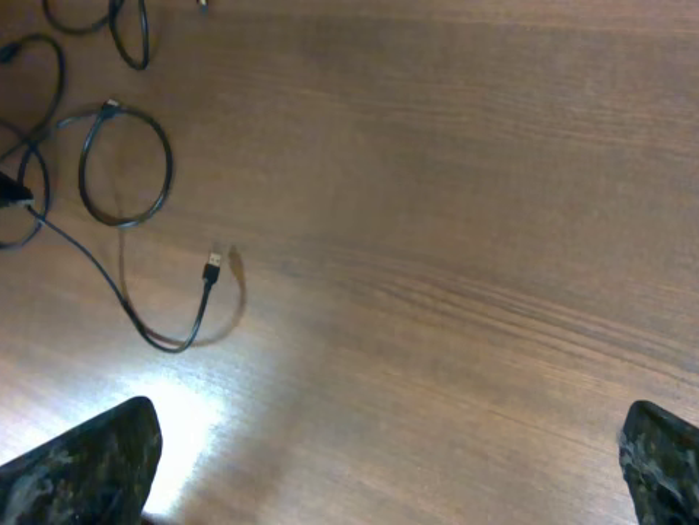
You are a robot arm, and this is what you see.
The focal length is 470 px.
Question: For this image, determine the depth of the spot at pixel 478,114.
1. 0.69 m
2. 0.43 m
Answer: 2. 0.43 m

Question: Estimate the real-world distance between the spot at pixel 555,241 and the spot at pixel 590,228.
1. 0.03 m
2. 0.02 m
Answer: 1. 0.03 m

Question: Report the depth value at the spot at pixel 495,393.
1. 0.21 m
2. 0.40 m
Answer: 2. 0.40 m

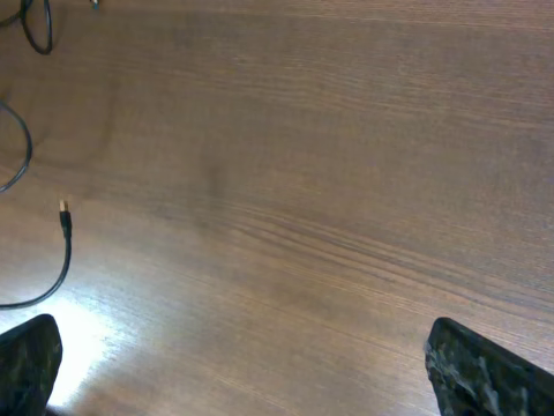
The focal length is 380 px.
Question: For this image, determine the depth of the spot at pixel 519,199.
1. 0.38 m
2. 0.64 m
Answer: 1. 0.38 m

Question: Estimate the real-world distance between the spot at pixel 449,101 and the spot at pixel 162,305.
1. 0.41 m
2. 0.27 m
3. 0.61 m
Answer: 1. 0.41 m

Question: Report the depth value at the spot at pixel 148,52.
1. 0.50 m
2. 0.26 m
3. 0.13 m
4. 0.07 m
Answer: 1. 0.50 m

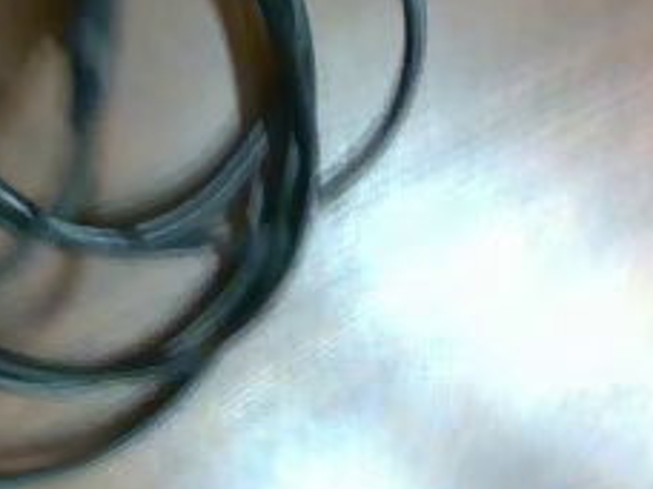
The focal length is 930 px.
Question: For this image, determine the depth of the spot at pixel 284,170.
1. 0.54 m
2. 0.15 m
3. 0.08 m
4. 0.28 m
Answer: 4. 0.28 m

Question: Estimate the real-world distance between the spot at pixel 634,135 and the spot at pixel 336,98.
1. 0.22 m
2. 0.10 m
3. 0.14 m
Answer: 3. 0.14 m

Question: Report the depth value at the spot at pixel 199,307.
1. 0.59 m
2. 0.28 m
3. 2.62 m
4. 1.24 m
Answer: 2. 0.28 m

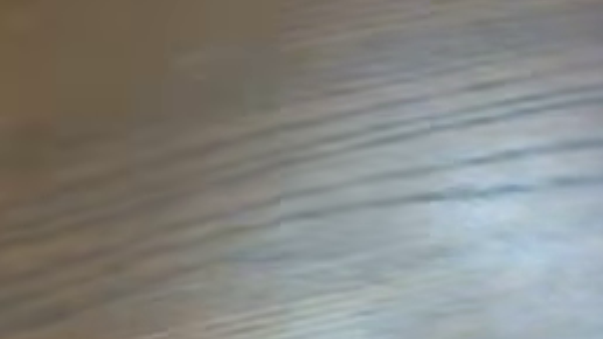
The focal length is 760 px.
Question: For this image, determine the depth of the spot at pixel 328,129.
1. 1.16 m
2. 0.19 m
3. 0.63 m
4. 0.34 m
Answer: 2. 0.19 m

Question: Estimate the real-world distance between the spot at pixel 129,206 and the spot at pixel 328,129.
1. 0.05 m
2. 0.02 m
3. 0.01 m
4. 0.03 m
Answer: 1. 0.05 m

Question: Report the depth value at the spot at pixel 438,19.
1. 0.19 m
2. 0.10 m
Answer: 1. 0.19 m

